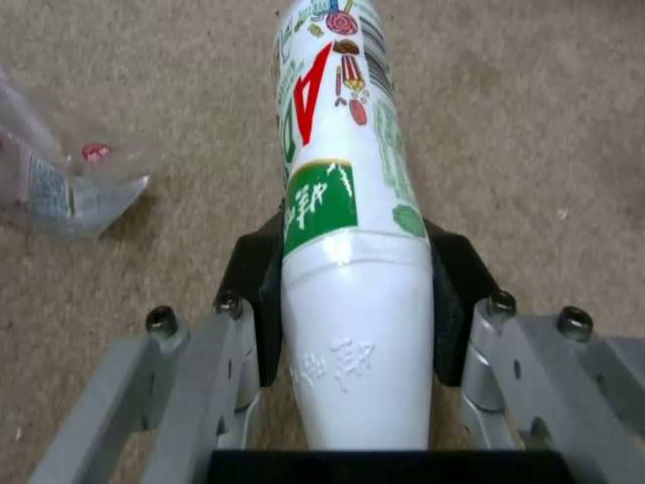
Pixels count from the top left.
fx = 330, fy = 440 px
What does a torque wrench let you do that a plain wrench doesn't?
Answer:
It lets you tighten a fastener to a specific torque.
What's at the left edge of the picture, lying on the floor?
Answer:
It's a crumpled clear plastic bag or wrapper with some printing on it.
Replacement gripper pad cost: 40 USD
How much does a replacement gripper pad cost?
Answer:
A replacement gripper pad costs 40 USD.
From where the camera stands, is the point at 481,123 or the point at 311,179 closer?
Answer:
The point at 311,179 is closer.
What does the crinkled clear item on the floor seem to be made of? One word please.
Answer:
Plastic
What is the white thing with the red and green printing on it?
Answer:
It's a white bottle with a printed label.
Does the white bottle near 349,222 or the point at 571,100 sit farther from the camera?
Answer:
The point at 571,100, it's more distant.
